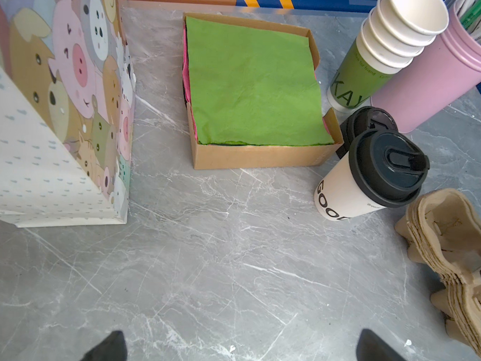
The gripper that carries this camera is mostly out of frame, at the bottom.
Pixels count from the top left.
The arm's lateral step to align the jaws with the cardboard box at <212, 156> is 4 cm left.
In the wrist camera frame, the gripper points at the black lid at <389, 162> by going up.
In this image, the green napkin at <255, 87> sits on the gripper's right.
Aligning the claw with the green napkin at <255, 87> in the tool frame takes 2 cm right and 8 cm up.
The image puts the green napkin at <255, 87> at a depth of 34 cm.
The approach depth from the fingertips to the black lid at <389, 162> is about 18 cm.
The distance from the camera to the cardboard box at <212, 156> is 30 cm.
